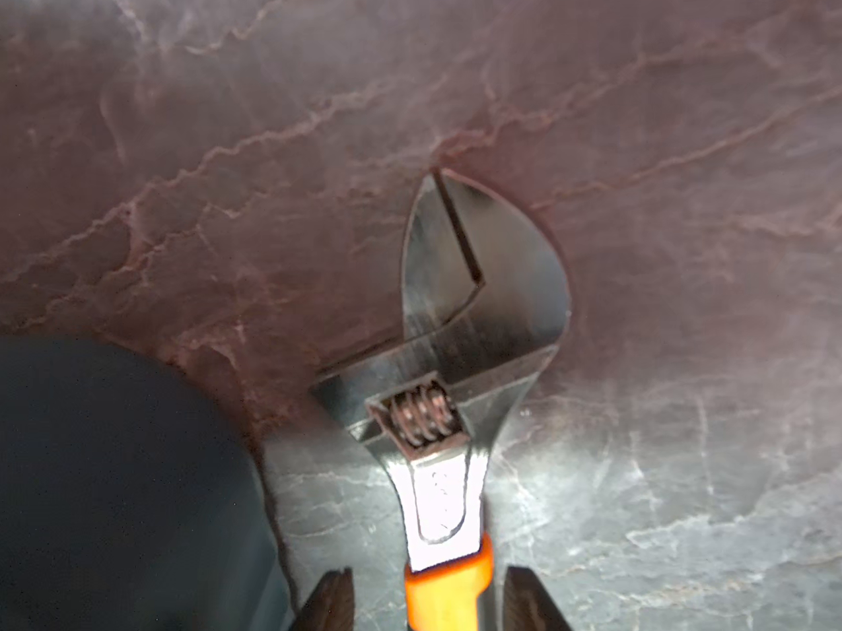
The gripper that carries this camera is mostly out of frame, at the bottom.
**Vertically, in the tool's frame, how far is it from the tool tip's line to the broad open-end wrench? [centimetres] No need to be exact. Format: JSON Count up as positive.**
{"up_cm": 4}

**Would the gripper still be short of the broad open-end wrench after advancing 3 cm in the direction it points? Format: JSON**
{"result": false}

